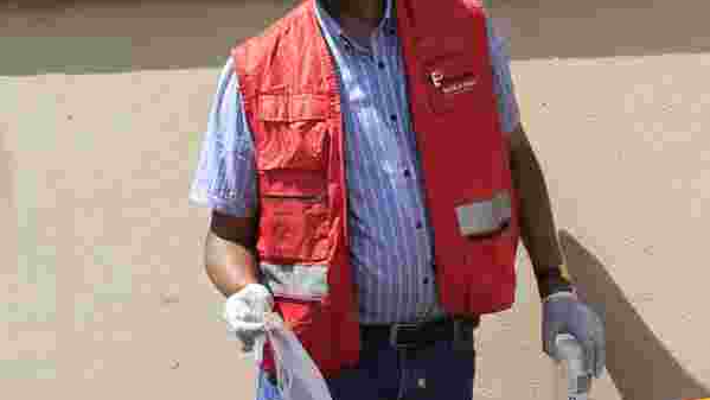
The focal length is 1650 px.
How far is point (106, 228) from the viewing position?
14.1 ft

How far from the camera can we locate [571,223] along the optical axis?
13.0 ft

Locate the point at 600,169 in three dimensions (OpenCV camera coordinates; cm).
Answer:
(58, -7, 391)

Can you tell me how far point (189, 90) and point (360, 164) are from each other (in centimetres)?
115

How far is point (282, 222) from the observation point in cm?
312

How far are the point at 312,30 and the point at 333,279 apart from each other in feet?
1.56

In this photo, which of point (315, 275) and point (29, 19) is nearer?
point (315, 275)

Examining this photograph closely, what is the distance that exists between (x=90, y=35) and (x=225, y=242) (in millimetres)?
1195

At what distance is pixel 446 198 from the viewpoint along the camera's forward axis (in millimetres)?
3100

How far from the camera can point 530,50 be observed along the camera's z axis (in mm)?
3881

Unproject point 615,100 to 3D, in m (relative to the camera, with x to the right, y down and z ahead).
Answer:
(0.61, -0.23, 3.86)

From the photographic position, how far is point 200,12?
13.4 feet

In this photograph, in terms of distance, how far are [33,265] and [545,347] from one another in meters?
1.69

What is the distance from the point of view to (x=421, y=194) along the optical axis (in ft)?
10.2

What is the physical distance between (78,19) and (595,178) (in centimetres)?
137

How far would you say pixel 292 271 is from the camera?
10.3 feet

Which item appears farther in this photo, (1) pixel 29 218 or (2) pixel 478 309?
(1) pixel 29 218

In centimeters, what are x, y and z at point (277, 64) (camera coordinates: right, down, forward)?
(-14, -25, 310)

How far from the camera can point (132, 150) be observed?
13.9 ft

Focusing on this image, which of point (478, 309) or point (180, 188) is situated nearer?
point (478, 309)

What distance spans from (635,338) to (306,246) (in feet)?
3.98
